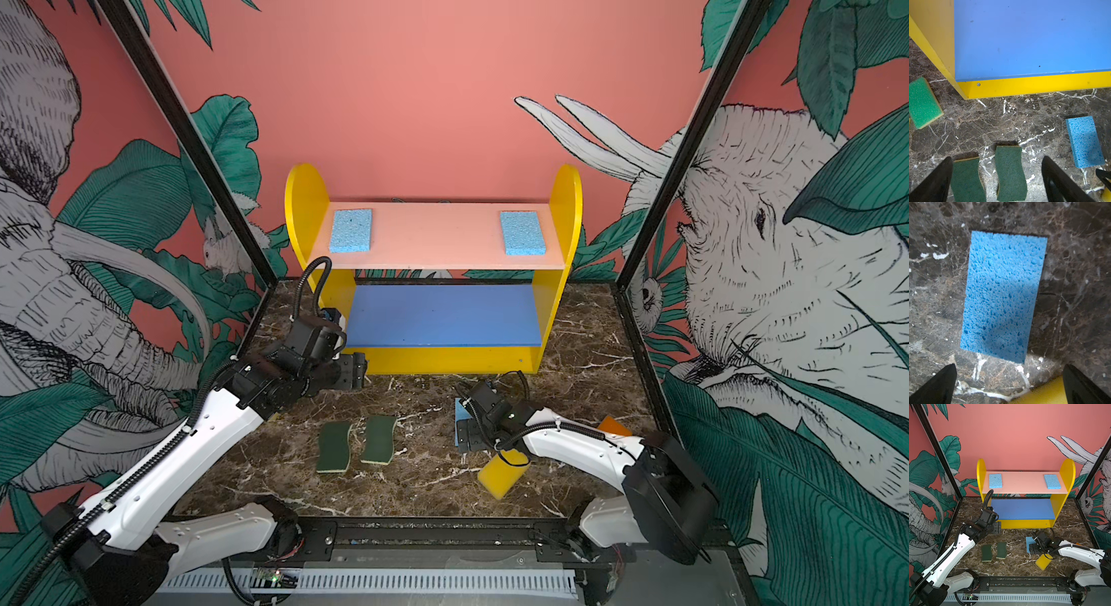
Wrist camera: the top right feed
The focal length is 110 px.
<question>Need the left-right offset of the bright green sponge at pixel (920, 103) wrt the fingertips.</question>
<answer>left: 0.195 m</answer>
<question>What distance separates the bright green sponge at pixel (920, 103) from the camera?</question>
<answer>roughly 0.299 m</answer>
